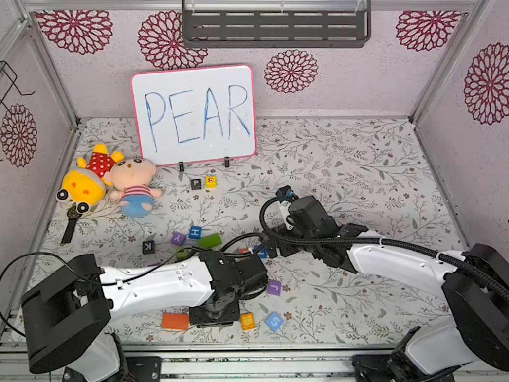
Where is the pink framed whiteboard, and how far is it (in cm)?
(196, 114), 106.2 cm
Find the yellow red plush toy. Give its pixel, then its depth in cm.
(84, 186), 98.4 cm
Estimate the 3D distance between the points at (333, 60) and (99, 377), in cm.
99.7
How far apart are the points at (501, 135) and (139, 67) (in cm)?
100.9
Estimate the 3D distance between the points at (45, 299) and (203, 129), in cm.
69.0
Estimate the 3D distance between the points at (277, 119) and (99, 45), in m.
0.610
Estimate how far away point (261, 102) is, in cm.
125.4
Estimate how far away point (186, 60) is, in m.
1.107
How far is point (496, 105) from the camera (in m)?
0.923
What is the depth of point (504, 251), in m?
0.893
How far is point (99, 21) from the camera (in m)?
1.002
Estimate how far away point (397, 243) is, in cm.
57.3
